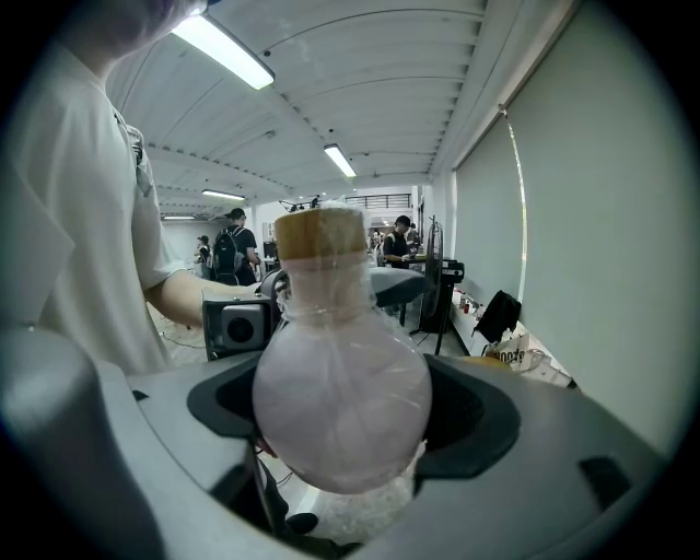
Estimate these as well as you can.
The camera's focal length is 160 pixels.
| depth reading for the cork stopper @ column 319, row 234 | 7.2 centimeters |
